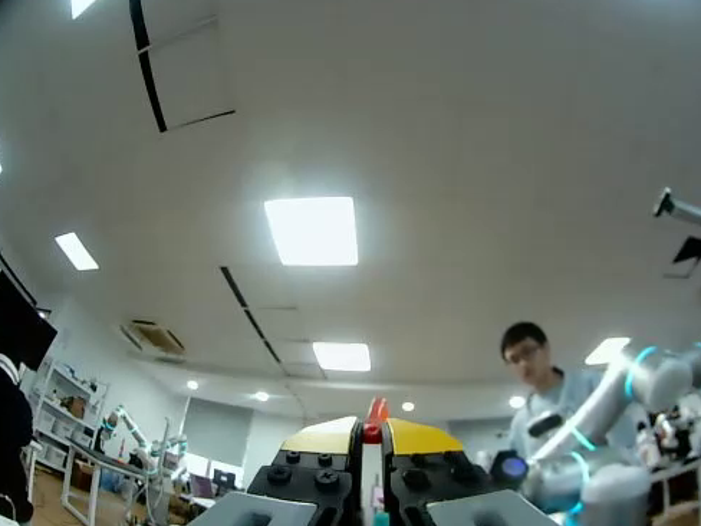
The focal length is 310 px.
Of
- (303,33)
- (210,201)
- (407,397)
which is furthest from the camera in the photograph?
(407,397)

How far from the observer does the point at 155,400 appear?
4612mm

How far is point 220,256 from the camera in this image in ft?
7.789

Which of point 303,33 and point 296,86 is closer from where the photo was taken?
point 303,33

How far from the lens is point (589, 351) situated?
3.037 metres

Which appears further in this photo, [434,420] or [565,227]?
[434,420]

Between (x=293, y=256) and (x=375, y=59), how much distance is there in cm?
147.3

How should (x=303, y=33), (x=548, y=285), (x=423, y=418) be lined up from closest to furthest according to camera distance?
1. (x=303, y=33)
2. (x=548, y=285)
3. (x=423, y=418)

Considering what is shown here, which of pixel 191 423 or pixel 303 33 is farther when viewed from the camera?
pixel 191 423

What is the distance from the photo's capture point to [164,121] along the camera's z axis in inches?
60.35

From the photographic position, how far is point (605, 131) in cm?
123.3

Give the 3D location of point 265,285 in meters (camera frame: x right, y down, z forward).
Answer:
(-0.749, 0.186, 2.591)

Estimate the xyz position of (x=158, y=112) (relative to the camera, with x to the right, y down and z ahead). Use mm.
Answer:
(-1229, -972, 1479)

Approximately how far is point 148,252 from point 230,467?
4.344 metres

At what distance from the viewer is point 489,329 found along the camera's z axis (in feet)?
9.174

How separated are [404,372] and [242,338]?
6.652ft

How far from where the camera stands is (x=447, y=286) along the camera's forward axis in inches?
94.70

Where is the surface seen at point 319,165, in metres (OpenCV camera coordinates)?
(-0.190, -0.581, 1.757)

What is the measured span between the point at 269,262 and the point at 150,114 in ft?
4.871

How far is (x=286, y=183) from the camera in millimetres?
1861

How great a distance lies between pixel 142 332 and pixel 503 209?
457.1 centimetres

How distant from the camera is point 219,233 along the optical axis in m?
2.199

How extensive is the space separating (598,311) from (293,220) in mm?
3150
